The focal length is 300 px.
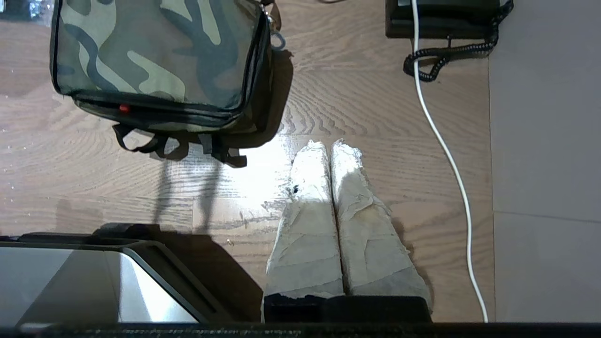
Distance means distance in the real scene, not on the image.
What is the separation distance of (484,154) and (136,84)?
0.651m

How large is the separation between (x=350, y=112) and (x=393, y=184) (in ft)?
0.562

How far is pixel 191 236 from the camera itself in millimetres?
610

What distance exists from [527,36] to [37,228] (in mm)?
999

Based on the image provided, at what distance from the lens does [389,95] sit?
62.7cm

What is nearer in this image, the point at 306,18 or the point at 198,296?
the point at 198,296

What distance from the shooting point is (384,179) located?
0.614 meters

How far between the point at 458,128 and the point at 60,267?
0.690 metres

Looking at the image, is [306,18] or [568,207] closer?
[568,207]

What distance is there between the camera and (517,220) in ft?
1.758

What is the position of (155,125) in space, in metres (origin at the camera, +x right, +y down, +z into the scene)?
(-0.237, -0.074, 0.490)

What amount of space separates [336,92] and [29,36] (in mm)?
672

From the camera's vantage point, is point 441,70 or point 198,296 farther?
point 441,70

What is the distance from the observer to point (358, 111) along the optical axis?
2.055 feet

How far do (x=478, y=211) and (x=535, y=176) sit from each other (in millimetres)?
144

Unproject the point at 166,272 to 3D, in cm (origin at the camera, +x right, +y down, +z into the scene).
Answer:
(-16.9, 12.8, 37.7)

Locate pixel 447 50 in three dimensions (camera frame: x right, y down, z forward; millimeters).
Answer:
(291, -239, 599)

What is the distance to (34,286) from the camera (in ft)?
1.159

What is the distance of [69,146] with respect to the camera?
629 millimetres

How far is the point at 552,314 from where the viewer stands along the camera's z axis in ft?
1.491

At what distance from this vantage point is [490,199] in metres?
0.610
